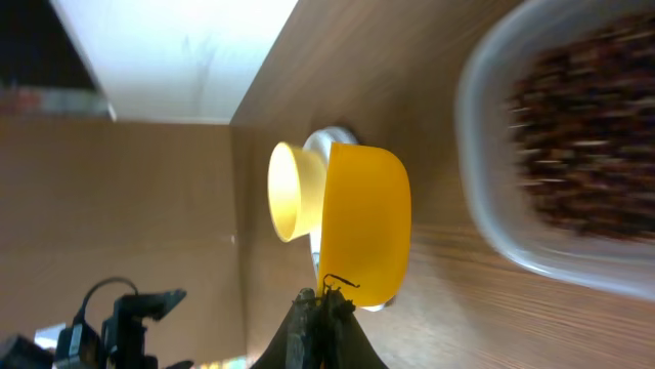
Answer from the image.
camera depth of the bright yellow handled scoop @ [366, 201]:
12 centimeters
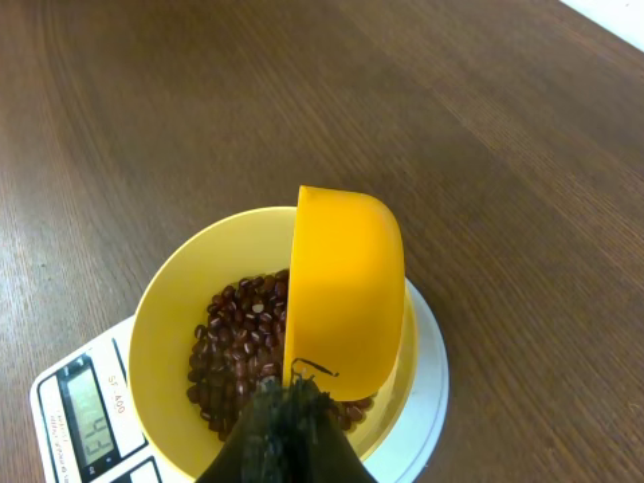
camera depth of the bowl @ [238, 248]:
22 centimeters
